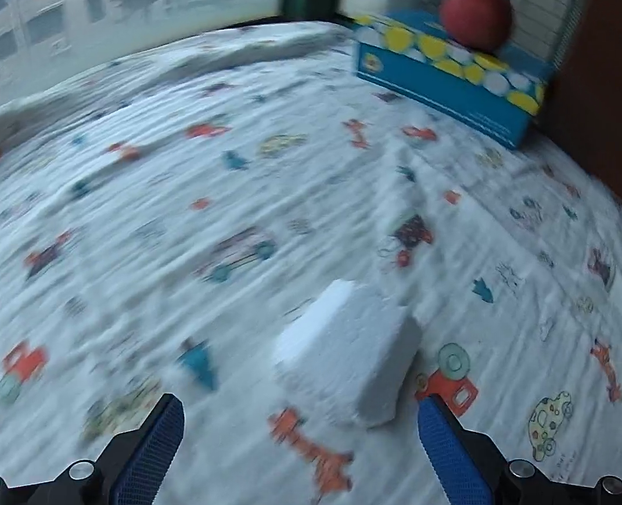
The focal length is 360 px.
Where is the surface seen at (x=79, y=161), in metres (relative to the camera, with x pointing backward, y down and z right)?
(-0.274, -0.092, -0.210)

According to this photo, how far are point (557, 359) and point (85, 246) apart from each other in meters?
0.323

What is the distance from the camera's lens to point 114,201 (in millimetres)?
241

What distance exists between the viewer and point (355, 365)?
0.147 m

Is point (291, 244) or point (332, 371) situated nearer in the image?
point (332, 371)

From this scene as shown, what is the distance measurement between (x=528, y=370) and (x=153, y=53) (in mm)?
528

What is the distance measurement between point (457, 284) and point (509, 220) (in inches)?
3.78

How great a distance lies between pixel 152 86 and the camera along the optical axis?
0.368 meters

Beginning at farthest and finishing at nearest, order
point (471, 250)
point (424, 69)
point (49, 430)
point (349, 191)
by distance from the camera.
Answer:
point (424, 69) > point (349, 191) > point (471, 250) > point (49, 430)

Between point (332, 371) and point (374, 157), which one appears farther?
point (374, 157)

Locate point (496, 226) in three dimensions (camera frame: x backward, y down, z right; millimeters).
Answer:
(-252, -25, 144)

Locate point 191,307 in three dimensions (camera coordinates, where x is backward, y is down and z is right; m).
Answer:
(-0.189, 0.029, -0.066)

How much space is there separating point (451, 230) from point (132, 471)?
0.788ft

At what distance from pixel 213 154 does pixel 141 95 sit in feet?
0.576

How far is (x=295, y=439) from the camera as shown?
0.148m

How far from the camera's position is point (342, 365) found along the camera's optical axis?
0.482 ft

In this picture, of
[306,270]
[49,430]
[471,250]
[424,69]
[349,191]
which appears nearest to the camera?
[49,430]

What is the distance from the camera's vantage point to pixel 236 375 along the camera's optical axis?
0.544 ft

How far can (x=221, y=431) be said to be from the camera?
0.147m

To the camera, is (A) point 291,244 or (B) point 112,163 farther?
(B) point 112,163

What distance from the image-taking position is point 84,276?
0.196 meters

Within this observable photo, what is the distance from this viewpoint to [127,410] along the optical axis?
0.147 m

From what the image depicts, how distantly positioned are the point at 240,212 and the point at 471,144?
24.5 cm
